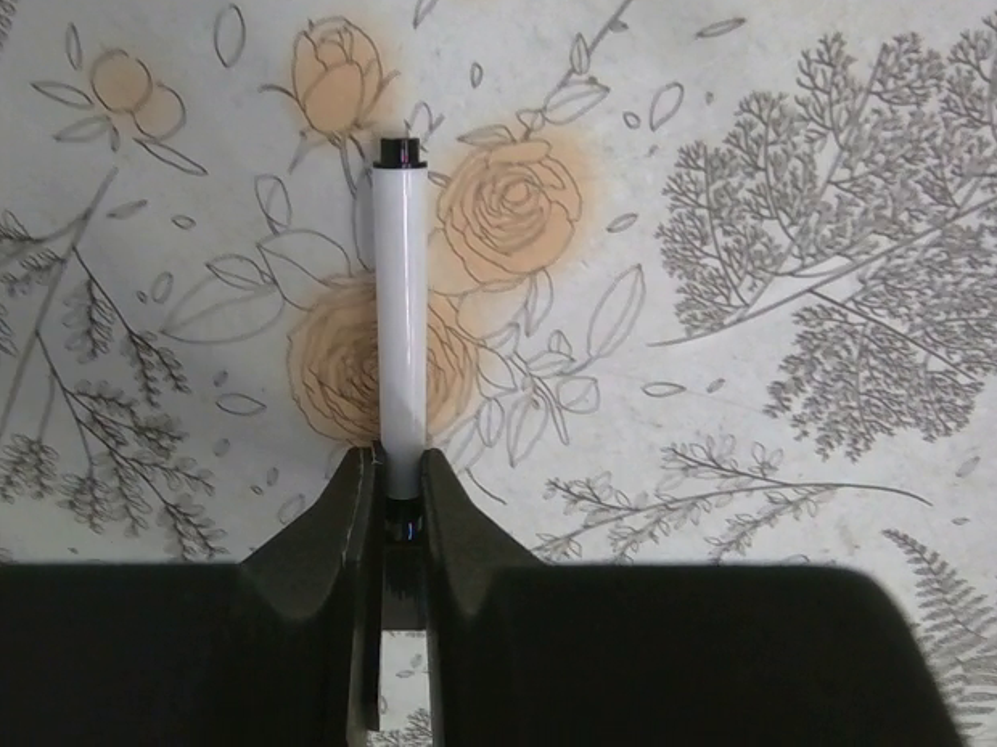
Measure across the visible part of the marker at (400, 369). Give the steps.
True size ≈ 7.1 cm
Opposite edges: (400, 138), (400, 498)
Size in the image = 498 − 138 = 360 px
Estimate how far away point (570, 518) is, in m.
0.16
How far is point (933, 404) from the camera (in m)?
0.15
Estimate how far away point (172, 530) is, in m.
0.16
